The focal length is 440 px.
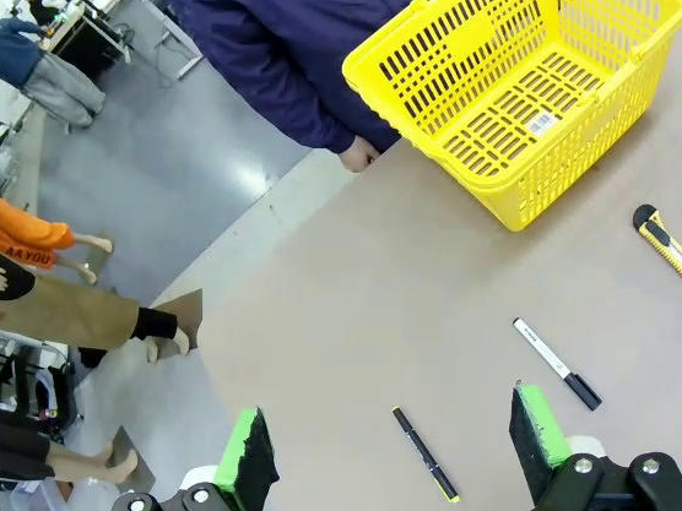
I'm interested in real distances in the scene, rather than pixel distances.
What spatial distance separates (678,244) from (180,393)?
189.8 cm

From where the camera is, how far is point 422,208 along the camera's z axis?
1.930ft

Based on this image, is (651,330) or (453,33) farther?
(453,33)

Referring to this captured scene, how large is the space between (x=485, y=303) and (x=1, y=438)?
65.25 inches

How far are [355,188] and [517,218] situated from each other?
264 millimetres

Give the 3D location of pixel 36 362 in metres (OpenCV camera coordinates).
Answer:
(-1.988, 0.670, 2.347)

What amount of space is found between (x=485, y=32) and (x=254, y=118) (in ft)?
6.48

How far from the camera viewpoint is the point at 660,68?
0.38 m

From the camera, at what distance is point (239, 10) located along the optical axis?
603 millimetres

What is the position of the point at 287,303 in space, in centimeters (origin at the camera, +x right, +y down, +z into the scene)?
(-7.7, 6.9, 63.5)

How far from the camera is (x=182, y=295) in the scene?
6.727 ft

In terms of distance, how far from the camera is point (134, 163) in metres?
2.81

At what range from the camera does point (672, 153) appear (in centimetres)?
44.4

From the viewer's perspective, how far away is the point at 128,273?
2356mm

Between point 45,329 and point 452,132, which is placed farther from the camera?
point 45,329

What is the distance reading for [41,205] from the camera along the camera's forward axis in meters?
3.44

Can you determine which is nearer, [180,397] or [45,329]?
[45,329]

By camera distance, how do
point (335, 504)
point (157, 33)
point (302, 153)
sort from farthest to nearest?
point (157, 33) > point (302, 153) > point (335, 504)

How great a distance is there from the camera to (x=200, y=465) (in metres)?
1.64

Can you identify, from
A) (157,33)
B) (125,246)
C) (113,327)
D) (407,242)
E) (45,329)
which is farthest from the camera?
(157,33)

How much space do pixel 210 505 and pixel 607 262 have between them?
495mm

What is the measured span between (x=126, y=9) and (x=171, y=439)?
441.0 centimetres

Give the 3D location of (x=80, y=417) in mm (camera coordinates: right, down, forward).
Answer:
(-1509, 912, 2128)
